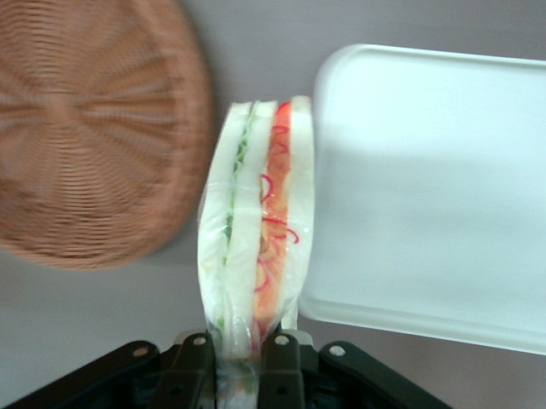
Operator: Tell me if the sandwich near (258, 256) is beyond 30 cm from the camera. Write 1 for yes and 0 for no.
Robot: 0
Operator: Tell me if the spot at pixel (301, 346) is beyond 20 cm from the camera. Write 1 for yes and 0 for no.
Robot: 0
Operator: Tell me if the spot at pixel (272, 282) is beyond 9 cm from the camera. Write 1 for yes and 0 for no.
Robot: 1
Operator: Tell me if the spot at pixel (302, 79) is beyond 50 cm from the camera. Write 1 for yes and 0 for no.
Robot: 0
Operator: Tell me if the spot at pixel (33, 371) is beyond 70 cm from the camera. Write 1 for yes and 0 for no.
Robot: 0
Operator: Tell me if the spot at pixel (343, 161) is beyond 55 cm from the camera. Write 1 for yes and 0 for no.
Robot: 0
